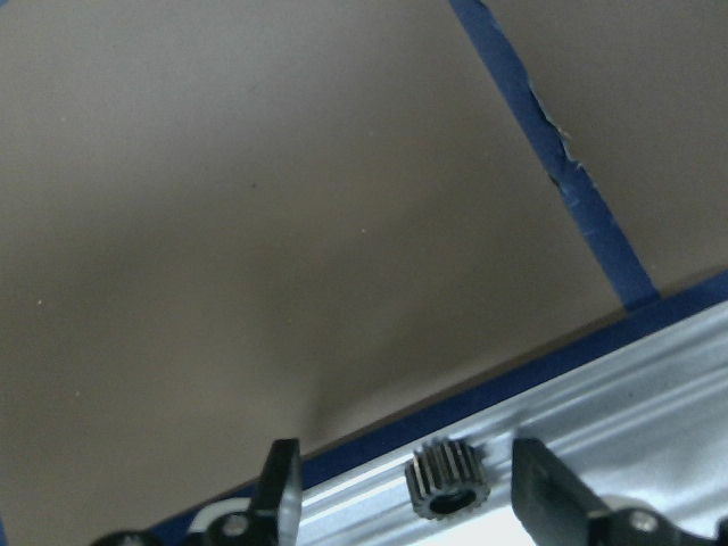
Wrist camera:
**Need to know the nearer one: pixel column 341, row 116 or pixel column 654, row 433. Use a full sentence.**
Of pixel column 341, row 116 and pixel column 654, row 433, the lower depth value goes to pixel column 654, row 433.

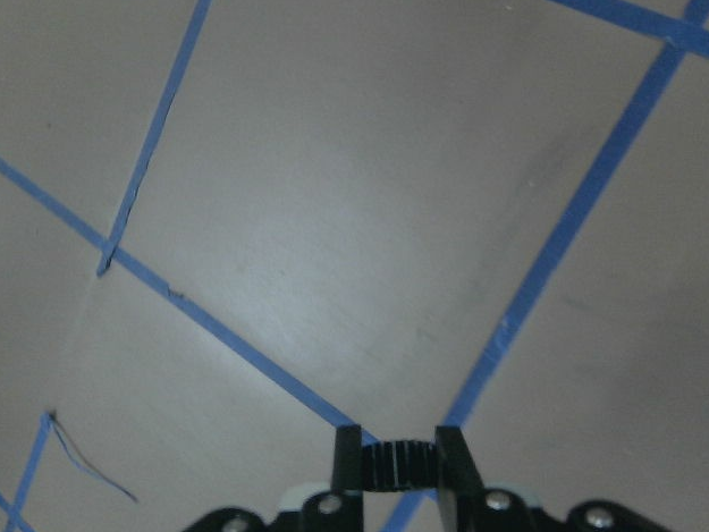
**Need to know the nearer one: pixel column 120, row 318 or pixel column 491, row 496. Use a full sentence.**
Of pixel column 120, row 318 and pixel column 491, row 496, the lower depth value goes to pixel column 491, row 496.

